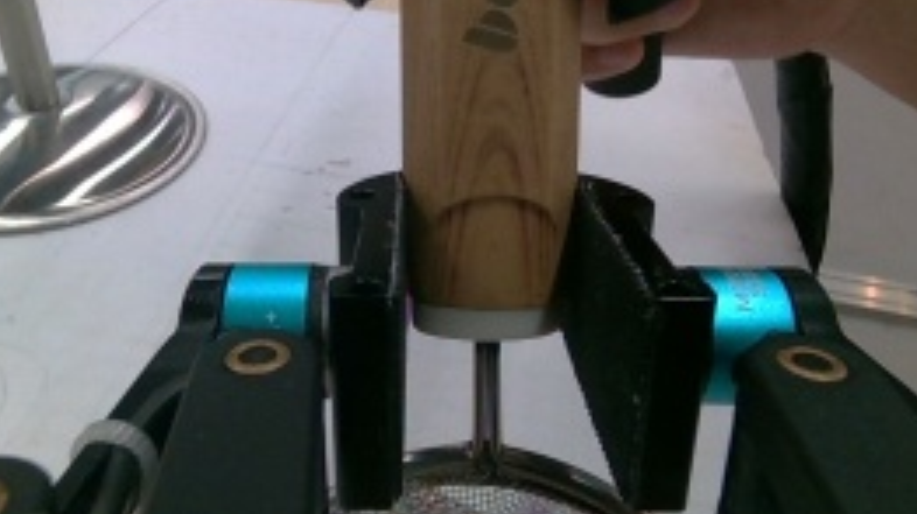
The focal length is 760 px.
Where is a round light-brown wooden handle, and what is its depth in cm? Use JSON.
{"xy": [488, 47], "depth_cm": 9.6}
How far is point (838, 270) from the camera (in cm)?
134.1
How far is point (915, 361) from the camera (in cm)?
118.7
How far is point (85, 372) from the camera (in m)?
0.254
